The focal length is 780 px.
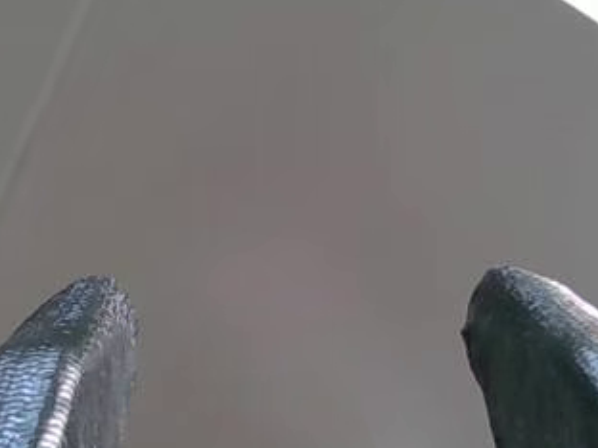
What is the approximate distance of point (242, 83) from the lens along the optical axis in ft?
0.658

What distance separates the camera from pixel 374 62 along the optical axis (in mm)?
203

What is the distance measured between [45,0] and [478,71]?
11.1cm

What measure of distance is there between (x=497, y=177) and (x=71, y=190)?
0.380ft

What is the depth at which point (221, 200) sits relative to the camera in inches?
8.31

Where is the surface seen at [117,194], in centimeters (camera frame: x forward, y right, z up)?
(20.7, -4.9, 0.8)

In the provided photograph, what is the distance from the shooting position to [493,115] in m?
0.212

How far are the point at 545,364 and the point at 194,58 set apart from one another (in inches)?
5.48

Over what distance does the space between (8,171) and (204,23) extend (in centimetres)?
6.4

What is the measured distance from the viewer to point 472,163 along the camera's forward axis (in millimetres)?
216

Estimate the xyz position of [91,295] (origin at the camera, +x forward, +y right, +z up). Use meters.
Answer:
(0.089, -0.024, -0.008)

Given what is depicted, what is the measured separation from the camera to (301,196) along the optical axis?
21.3 centimetres

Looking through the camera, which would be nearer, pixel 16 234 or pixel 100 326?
pixel 100 326

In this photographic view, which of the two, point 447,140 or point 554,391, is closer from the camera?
point 554,391

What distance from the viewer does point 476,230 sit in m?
0.223

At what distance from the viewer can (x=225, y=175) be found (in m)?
0.209

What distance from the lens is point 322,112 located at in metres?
0.206

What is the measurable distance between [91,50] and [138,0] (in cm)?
1.7

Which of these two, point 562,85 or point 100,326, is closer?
point 100,326

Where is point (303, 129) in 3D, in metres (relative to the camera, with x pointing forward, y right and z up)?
(0.207, 0.001, 0.025)

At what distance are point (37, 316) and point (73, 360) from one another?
0.046ft
